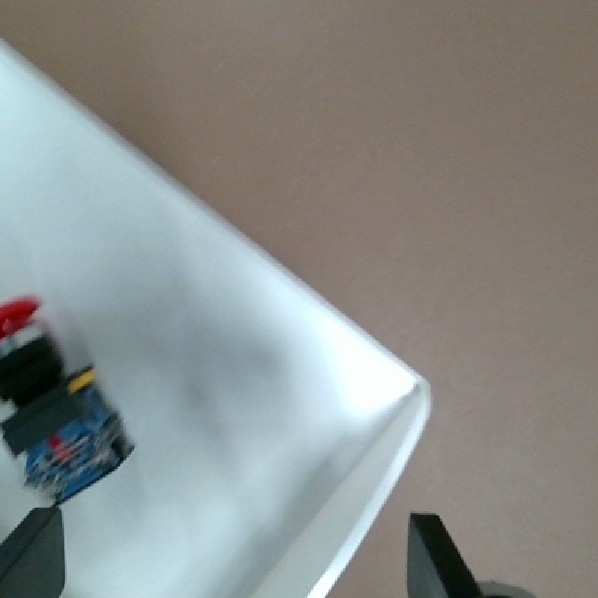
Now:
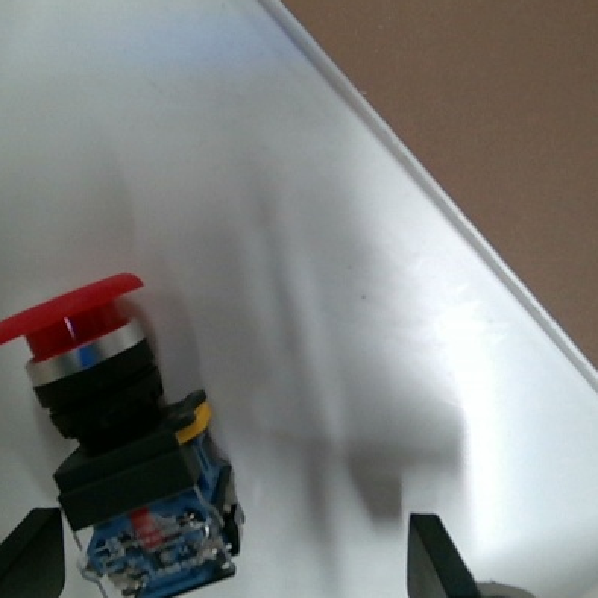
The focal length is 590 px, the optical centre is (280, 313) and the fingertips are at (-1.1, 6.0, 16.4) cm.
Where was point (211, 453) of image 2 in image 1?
[101, 401]
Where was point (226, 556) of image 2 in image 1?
[113, 457]
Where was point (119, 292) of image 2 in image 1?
[26, 308]
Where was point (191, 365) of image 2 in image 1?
[83, 350]
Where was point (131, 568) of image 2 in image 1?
[54, 476]
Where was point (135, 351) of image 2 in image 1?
[40, 341]
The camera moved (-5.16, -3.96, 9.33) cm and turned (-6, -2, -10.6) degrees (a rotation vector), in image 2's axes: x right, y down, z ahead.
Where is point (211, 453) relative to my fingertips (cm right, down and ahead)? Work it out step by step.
In image 1: (101, 401)
Lens distortion: small
With the camera's turn undone = (101, 401) rotated by (6, 2, 10.6) degrees = (117, 307)
Parallax in y = 307 - 453 = -146 px
Pixels from centre = 307 - 313 = -6 px
Depth = (focal length · move down - pixels from centre · move ahead) / parallax = (590 · (-3.96) - (-6) · 9.33) / (-146) = (-2336.4 - (-55.98)) / (-146) = -2280.42 / (-146) = 15.6 cm
Right of the camera = (x - centre x) · depth / focal length = (211 - 280) · 15.6 / 590 = -1.8 cm
Down from the camera = (y - centre y) · depth / focal length = (453 - 313) · 15.6 / 590 = 3.7 cm
Offset = (right, down, depth) - fingertips = (-1.8, 3.7, 15.6) - (-1.1, 6.0, 16.4) = (-0.7, -2.3, -0.8) cm
Between the fingers? no
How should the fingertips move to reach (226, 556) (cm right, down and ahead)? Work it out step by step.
In image 1: (113, 457)
Lens distortion: small
With the camera's turn undone = (113, 457) rotated by (6, 2, 10.6) degrees = (120, 362)
Parallax in y = 362 - 556 = -194 px
Pixels from centre = 362 - 313 = 49 px
Depth = (focal length · move down - pixels from centre · move ahead) / parallax = (590 · (-3.96) - 49 · 9.33) / (-194) = (-2336.4 - 457.17) / (-194) = -2793.57 / (-194) = 14.4 cm
Right of the camera = (x - centre x) · depth / focal length = (226 - 280) · 14.4 / 590 = -1.3 cm
Down from the camera = (y - centre y) · depth / focal length = (556 - 313) · 14.4 / 590 = 5.9 cm
Offset = (right, down, depth) - fingertips = (-1.3, 5.9, 14.4) - (-1.1, 6.0, 16.4) = (-0.2, -0.1, -2.0) cm
Between the fingers? yes
